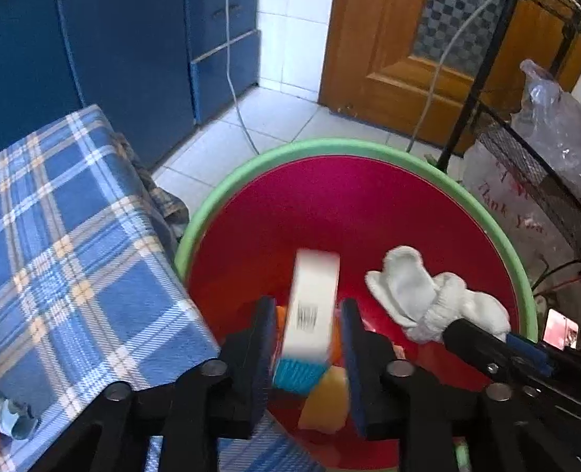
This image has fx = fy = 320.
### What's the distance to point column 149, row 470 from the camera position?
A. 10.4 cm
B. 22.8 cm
A

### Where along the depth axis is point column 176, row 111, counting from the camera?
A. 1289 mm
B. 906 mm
B

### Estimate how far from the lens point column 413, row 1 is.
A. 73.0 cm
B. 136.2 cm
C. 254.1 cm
A

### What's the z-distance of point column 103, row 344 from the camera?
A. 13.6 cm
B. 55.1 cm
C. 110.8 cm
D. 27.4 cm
A

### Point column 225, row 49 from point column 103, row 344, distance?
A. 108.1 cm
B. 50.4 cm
A

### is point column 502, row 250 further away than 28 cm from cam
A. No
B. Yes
A

